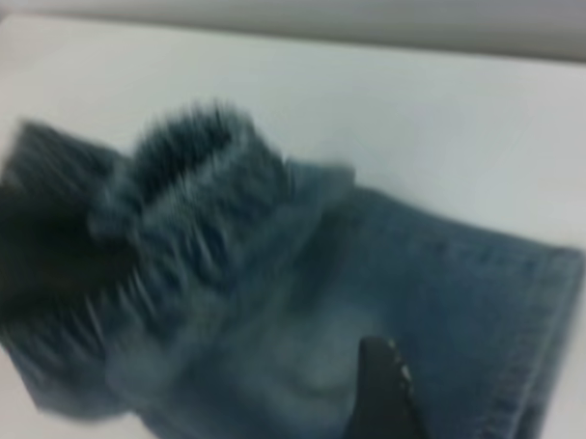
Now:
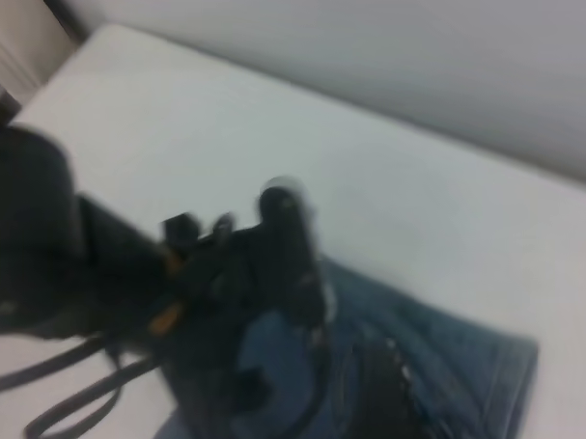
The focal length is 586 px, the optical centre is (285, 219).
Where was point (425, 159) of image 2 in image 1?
[361, 65]
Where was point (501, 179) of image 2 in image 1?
[452, 65]
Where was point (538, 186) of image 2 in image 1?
[496, 62]
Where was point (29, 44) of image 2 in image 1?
out of view
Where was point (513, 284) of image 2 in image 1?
[487, 188]
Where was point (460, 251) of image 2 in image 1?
[420, 163]
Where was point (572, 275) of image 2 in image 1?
[555, 160]
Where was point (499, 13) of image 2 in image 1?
out of view
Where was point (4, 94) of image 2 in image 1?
out of view
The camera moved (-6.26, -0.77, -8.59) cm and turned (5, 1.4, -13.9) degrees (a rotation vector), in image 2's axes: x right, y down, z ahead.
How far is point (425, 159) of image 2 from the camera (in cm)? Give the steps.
Same point in image 1: (361, 65)
Lens distortion: small
With the camera's turn undone = (361, 65) rotated by (-5, -1.4, 13.9) degrees = (373, 139)
Shift in x = 373 - 425 = -52 px
Pixels from centre = 373 - 285 = 88 px
Depth = (focal length * move right - pixels from centre * move ahead) / shift = (586 * (-6.26) - 88 * (-8.59)) / (-52) = (-3668.36 - (-755.92)) / (-52) = -2912.44 / (-52) = 56.0 cm
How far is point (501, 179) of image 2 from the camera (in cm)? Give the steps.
Same point in image 1: (452, 65)
Lens distortion: small
With the camera's turn undone = (452, 65) rotated by (-5, -1.4, 13.9) degrees = (459, 161)
Shift in x = 459 - 501 = -42 px
Pixels from centre = 459 - 285 = 174 px
Depth = (focal length * move right - pixels from centre * move ahead) / shift = (586 * (-6.26) - 174 * (-8.59)) / (-42) = (-3668.36 - (-1494.66)) / (-42) = -2173.7 / (-42) = 51.8 cm
